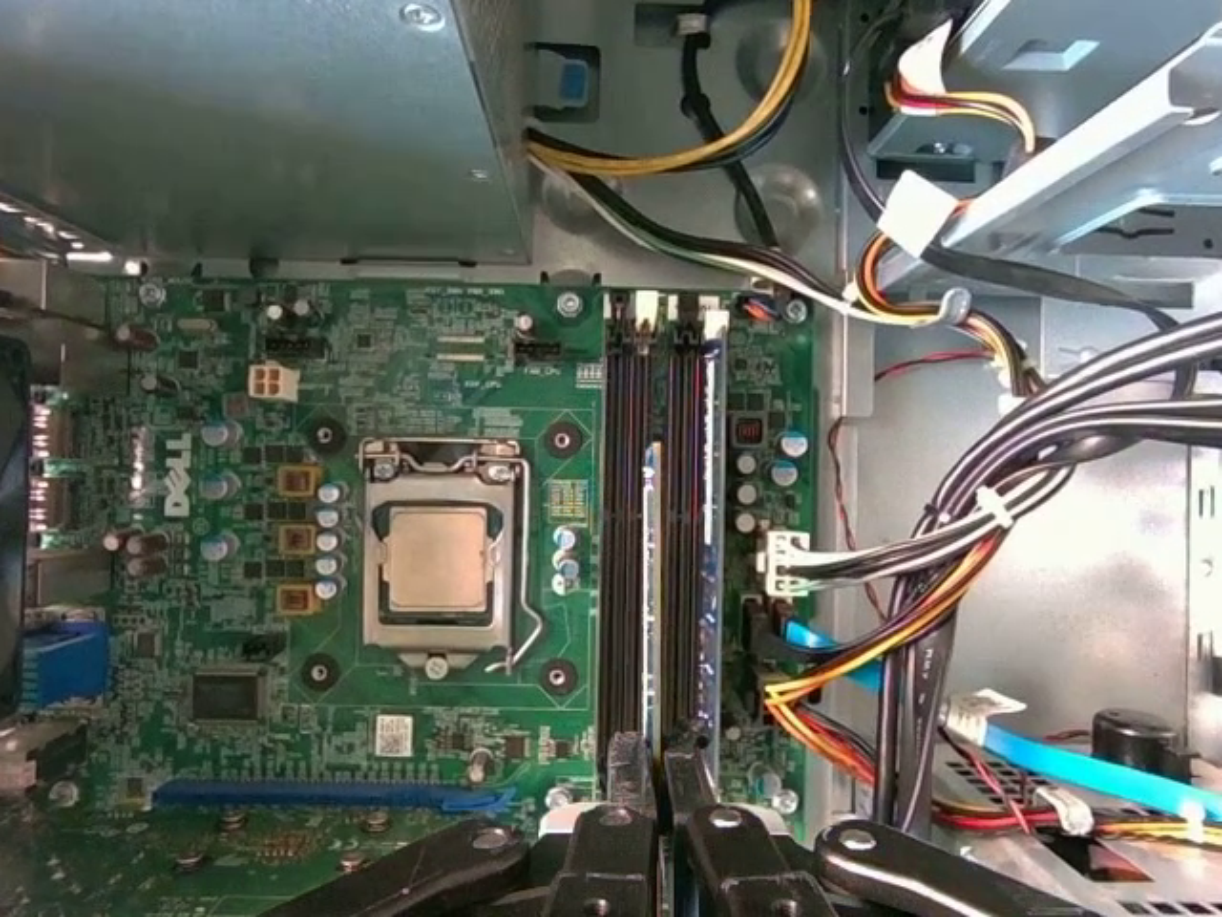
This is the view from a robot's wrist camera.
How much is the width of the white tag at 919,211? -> 1.4cm.
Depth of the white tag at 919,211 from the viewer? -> 17.3cm.
